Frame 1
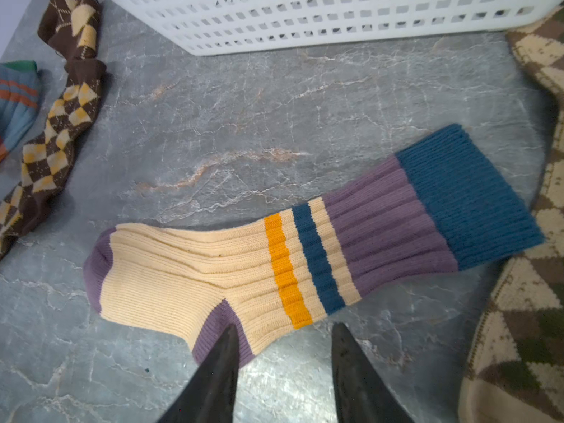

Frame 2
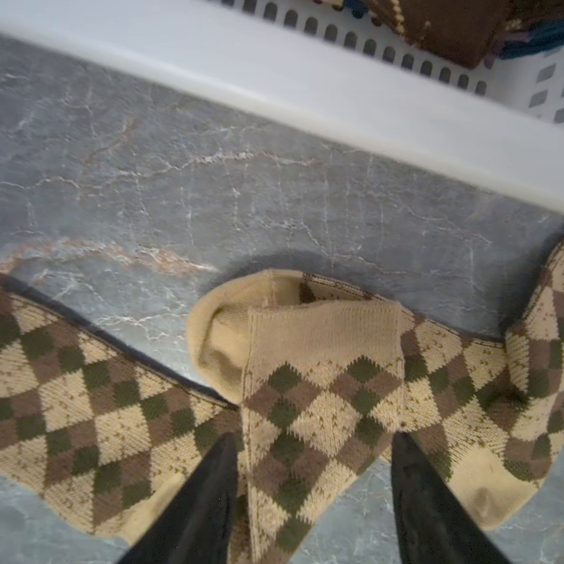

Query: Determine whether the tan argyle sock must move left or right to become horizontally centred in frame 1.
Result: left
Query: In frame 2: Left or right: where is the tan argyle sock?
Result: left
